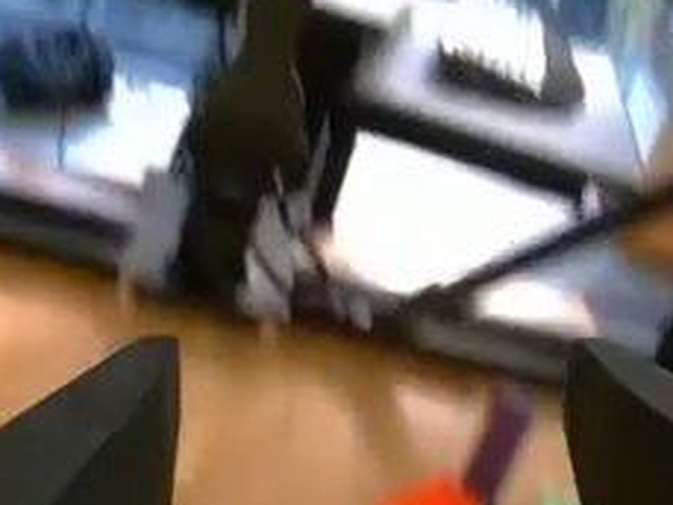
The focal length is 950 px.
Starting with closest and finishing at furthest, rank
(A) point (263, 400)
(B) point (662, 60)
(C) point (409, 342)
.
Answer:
(A) point (263, 400)
(C) point (409, 342)
(B) point (662, 60)

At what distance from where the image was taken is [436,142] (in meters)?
1.07

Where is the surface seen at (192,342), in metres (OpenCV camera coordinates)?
(-0.102, 0.063, 0.670)

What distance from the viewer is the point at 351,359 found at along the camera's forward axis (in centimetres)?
71.4

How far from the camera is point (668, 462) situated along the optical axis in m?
0.08

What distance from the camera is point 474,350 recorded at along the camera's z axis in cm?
73.8

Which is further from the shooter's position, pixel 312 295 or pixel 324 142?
pixel 324 142

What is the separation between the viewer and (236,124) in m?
0.66

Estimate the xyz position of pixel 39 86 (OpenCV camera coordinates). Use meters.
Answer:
(-0.991, -0.553, 3.100)

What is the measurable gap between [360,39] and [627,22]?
9.196 feet

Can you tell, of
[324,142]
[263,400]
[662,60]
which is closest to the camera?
[263,400]

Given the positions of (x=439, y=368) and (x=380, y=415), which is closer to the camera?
(x=380, y=415)

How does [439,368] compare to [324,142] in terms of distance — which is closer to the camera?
[439,368]

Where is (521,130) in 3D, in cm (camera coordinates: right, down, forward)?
(21.3, -14.2, 111.1)

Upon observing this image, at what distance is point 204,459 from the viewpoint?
0.57 m

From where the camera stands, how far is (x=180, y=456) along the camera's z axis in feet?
1.85

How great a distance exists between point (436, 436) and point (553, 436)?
0.332 feet

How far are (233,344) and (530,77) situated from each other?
0.73 m

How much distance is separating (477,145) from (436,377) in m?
0.41

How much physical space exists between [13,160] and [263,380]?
0.31m

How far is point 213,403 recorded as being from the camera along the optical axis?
61.8 cm

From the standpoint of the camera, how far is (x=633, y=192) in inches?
26.96

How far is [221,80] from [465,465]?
0.30 m
